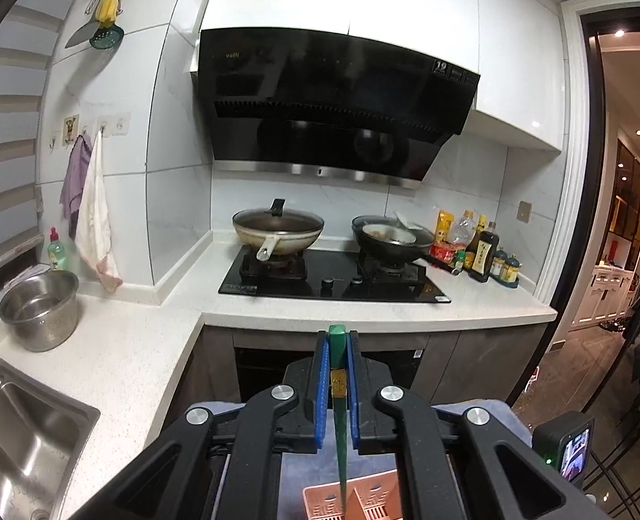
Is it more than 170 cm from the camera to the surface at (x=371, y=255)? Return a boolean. False
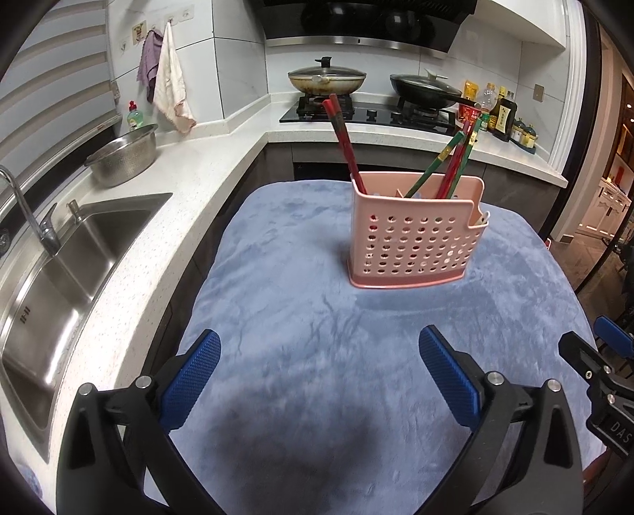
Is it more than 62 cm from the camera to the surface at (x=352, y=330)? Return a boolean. False
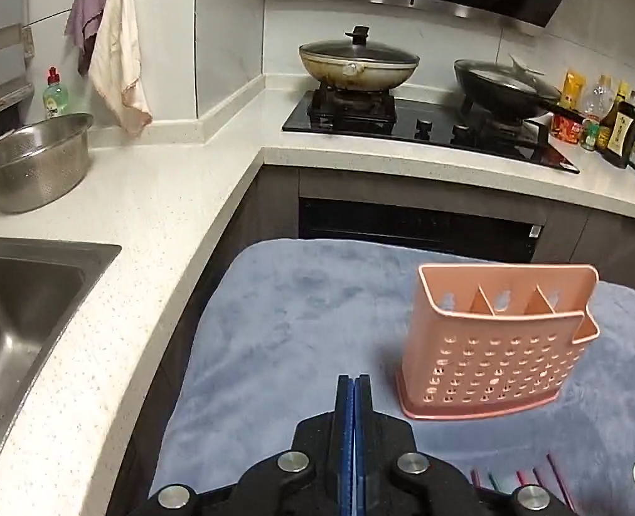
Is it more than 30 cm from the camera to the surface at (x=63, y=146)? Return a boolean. True
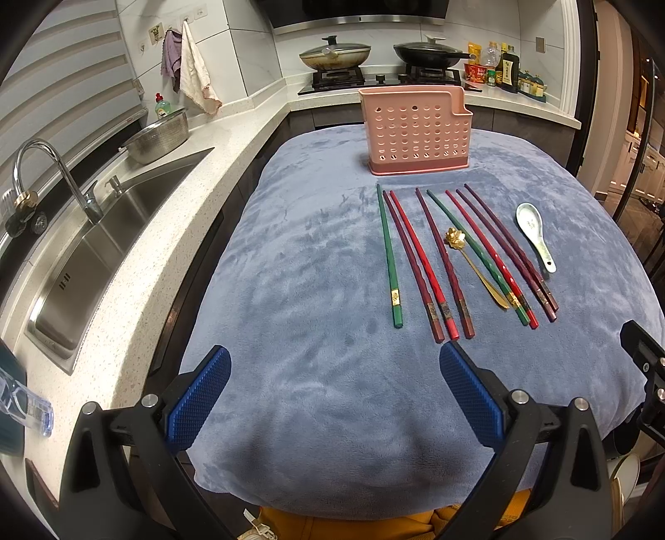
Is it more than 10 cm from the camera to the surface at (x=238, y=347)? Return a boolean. True
